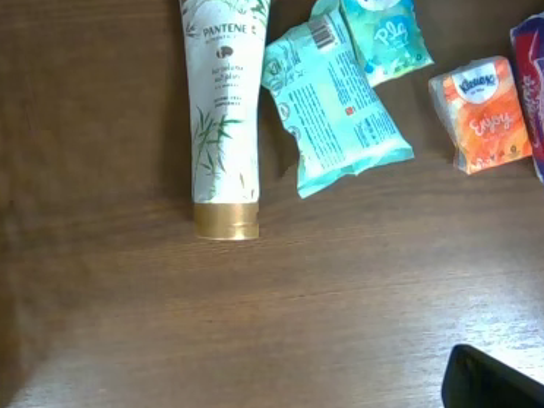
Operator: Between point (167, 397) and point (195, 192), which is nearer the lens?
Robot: Pretty sure it's point (195, 192).
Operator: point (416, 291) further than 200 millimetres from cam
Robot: Yes
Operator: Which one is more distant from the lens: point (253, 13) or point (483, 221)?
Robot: Point (483, 221) is deeper.
